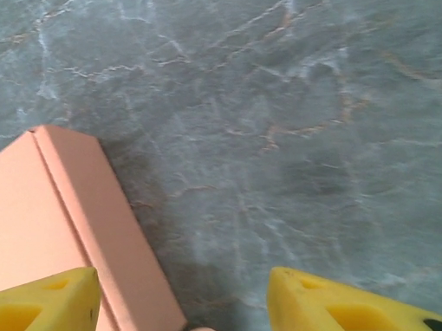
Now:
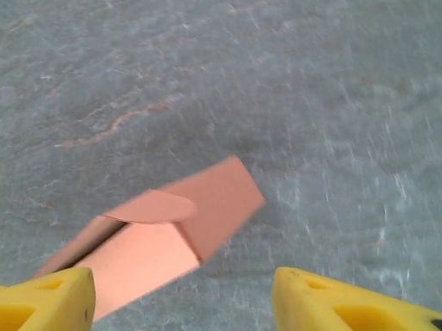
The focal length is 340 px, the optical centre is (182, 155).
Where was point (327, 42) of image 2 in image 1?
out of view
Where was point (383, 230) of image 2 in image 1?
out of view
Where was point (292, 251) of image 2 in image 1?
[161, 90]
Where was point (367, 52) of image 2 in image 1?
out of view
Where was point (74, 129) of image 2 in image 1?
out of view
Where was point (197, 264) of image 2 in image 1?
moved
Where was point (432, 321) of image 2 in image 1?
on the gripper
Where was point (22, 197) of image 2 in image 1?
out of view
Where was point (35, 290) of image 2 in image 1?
on the gripper
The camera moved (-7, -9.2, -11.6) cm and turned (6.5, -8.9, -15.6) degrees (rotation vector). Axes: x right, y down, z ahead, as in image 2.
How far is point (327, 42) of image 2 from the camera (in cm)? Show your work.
Match in image 1: out of view, so can't triangulate
Depth ≈ 32.0 cm
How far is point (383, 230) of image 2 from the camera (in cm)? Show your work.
Match in image 1: out of view, so can't triangulate
Depth ≈ 25.8 cm
